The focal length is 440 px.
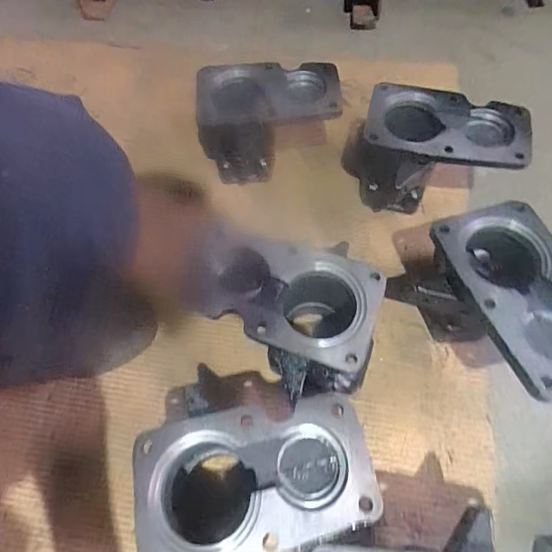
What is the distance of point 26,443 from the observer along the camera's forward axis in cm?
49.2

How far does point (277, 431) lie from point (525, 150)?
1.328 feet

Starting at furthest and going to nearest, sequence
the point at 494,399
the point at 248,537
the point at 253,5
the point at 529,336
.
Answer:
the point at 253,5 > the point at 494,399 > the point at 529,336 > the point at 248,537

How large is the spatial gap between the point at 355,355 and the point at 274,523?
147 mm

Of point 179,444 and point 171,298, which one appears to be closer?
point 179,444

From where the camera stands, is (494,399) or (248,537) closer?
(248,537)

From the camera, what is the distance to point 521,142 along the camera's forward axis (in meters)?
0.495

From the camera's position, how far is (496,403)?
50.2 cm

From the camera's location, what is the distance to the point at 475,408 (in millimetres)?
499

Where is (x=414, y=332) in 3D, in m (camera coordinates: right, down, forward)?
(0.165, 0.066, 0.541)

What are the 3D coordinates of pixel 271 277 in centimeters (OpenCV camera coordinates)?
(-0.5, 0.1, 44.0)

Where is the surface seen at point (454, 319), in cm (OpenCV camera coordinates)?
(19.2, 4.6, 48.7)

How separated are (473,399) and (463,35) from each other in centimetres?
60.0

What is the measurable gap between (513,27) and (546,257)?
56.0 centimetres

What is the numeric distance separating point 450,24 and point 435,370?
60.4cm

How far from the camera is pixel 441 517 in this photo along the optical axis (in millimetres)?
457

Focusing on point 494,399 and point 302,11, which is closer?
point 494,399

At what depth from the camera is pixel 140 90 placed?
31.59 inches

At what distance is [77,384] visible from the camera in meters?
0.515

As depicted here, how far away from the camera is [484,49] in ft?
2.460

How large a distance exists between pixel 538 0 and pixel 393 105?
1.663 feet

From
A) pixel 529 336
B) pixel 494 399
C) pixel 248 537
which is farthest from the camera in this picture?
pixel 494 399

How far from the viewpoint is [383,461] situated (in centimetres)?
48.1
